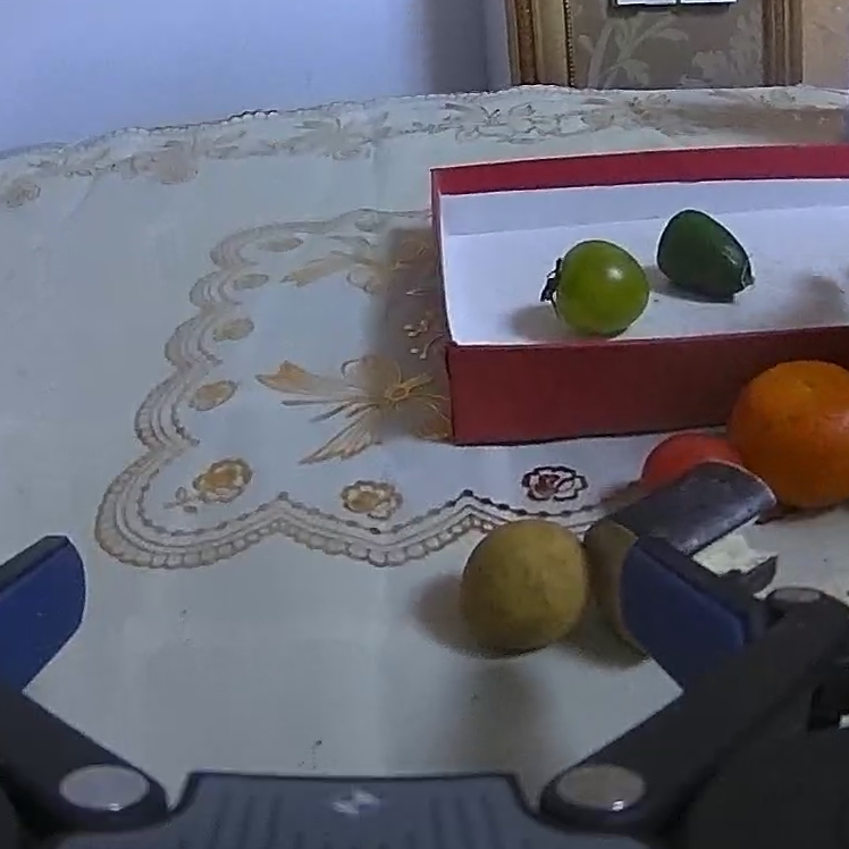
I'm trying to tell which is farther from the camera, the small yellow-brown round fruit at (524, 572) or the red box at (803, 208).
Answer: I'd go with the red box.
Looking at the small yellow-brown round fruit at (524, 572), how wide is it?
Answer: That'd be about 2.8 cm.
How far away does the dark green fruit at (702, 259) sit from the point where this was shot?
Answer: The depth is 31.3 cm.
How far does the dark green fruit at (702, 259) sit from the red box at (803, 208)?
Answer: Looks like 12.9 cm.
